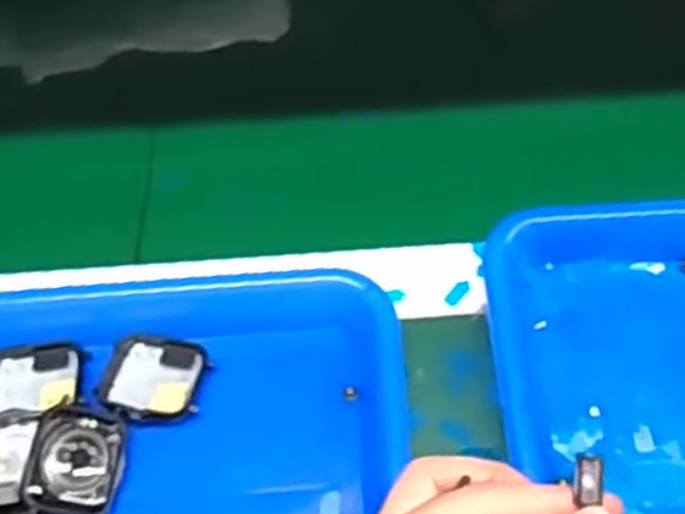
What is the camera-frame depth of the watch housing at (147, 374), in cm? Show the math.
Edges: (102, 380), (202, 379)
Actual size across the view ≈ 4.6 cm
Size in the image = √((202 - 102)² + (380 - 379)²) = 100 px
Focal length ≈ 900 px
Depth = focal length · actual size / size in the image = 900 · 4.6 / 100 = 41.4 cm
